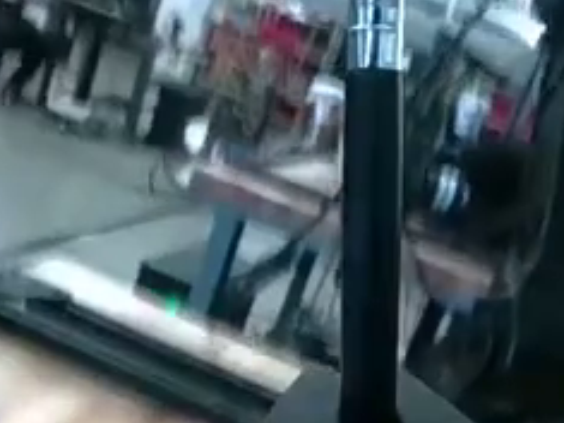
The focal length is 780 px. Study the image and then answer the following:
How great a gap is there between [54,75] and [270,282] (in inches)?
109.37

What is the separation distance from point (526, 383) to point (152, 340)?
285mm

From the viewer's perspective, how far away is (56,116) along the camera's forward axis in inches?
184.36

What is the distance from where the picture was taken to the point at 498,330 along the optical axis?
1.532 feet

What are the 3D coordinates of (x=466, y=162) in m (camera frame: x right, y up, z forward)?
(0.347, 0.090, 1.465)

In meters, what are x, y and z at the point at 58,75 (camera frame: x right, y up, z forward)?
(-1.297, 0.780, 4.619)

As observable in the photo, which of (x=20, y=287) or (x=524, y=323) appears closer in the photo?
(x=524, y=323)

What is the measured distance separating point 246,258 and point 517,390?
1336 mm

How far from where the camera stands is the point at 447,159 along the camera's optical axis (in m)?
1.483

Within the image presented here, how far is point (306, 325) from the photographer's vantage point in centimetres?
247.4

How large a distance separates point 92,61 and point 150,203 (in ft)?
3.134

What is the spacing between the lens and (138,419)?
20.20 inches

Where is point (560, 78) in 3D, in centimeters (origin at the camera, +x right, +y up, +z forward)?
(18.1, 8.6, 51.0)

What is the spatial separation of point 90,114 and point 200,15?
872 millimetres

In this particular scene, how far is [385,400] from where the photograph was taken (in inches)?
3.34

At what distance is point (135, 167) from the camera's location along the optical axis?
4.686 metres

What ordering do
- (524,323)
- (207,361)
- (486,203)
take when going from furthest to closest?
(486,203), (207,361), (524,323)

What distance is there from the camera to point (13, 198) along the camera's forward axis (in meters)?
3.693

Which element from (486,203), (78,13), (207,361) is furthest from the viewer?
(78,13)

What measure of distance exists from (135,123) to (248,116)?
675mm

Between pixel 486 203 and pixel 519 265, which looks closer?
pixel 519 265

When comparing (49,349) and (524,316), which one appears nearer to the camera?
(524,316)

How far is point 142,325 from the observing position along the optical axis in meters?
0.621
